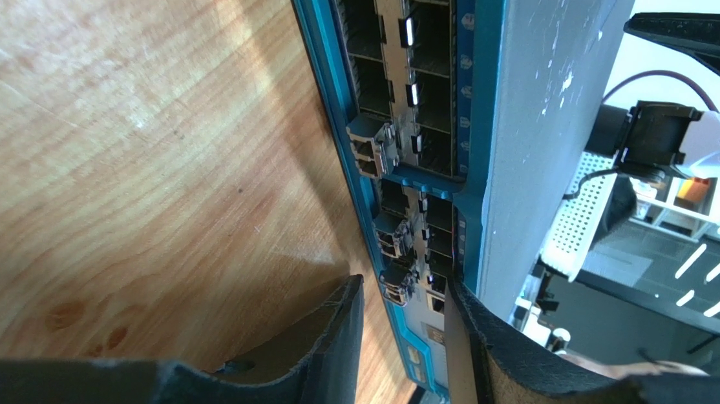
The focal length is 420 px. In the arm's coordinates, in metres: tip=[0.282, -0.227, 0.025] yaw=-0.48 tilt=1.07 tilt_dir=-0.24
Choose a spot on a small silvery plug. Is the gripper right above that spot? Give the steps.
Small silvery plug: pixel (399, 283)
Spot straight below the gripper: (401, 288)
Gap right in the picture ~ 0.000 m
Gap up in the picture ~ 0.002 m
Picture right, in the arm's axes = (cos(yaw), sin(yaw)) = (cos(-0.48), sin(-0.48)) = (0.887, -0.462)
Picture up, in the arm's axes = (-sin(yaw), cos(yaw)) = (0.462, 0.887)
Move = gap right * picture right + gap up * picture up = 0.000 * (0.887, -0.462) + 0.002 * (0.462, 0.887) = (0.001, 0.002) m
Target = tip + move = (0.282, -0.227) + (0.001, 0.002) = (0.283, -0.225) m
Length of the move = sqrt(0.001**2 + 0.002**2) = 0.002 m
Lined up (within 0.02 m)? 0.002 < 0.02, so yes
